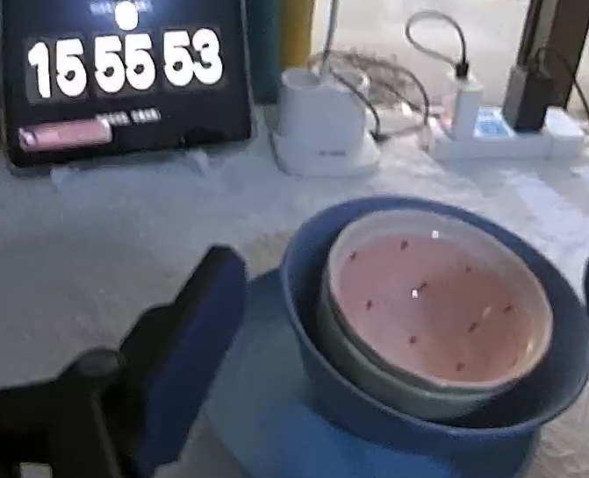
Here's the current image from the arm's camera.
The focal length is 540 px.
The z-distance from the camera to the spot at pixel [160, 137] is 48.7 cm.
The estimated depth of the spot at pixel [231, 239] from the camera is 43.3 cm.
The distance between the lens and the spot at pixel [145, 391] is 8.9 cm.
The spot at pixel [45, 59] is at a depth of 43.6 cm.
